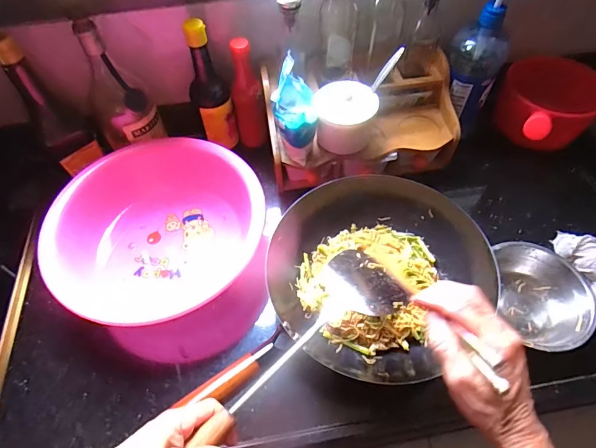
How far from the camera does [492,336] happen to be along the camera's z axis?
0.29 m

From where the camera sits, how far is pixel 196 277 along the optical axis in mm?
601

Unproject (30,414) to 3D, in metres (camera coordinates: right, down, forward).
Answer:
(-0.353, 0.251, 0.504)

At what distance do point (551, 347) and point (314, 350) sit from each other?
301 mm

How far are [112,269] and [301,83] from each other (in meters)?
0.41

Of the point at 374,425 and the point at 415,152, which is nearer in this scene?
the point at 415,152

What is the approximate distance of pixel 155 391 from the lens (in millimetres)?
517

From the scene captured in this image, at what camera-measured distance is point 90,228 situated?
0.60 m

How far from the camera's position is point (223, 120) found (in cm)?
68.3

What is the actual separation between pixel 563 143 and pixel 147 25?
778 millimetres

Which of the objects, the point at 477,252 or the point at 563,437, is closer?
the point at 477,252

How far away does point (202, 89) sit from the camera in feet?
2.11

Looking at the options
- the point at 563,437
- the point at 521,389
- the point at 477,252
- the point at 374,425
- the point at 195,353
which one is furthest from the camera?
the point at 563,437

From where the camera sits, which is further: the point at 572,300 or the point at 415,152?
the point at 415,152

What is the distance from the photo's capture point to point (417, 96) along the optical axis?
2.282 feet

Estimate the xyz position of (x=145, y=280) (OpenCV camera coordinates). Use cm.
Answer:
(-23.8, 8.9, 59.7)

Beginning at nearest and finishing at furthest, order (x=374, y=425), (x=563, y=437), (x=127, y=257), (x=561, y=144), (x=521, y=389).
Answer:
(x=521, y=389), (x=127, y=257), (x=561, y=144), (x=374, y=425), (x=563, y=437)

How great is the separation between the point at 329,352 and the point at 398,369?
96 mm

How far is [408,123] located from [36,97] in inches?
24.26

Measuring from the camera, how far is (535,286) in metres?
0.58

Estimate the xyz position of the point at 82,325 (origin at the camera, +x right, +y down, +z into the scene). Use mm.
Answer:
(-316, 148, 560)

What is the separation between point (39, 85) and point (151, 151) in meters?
0.20

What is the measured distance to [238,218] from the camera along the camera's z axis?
657mm
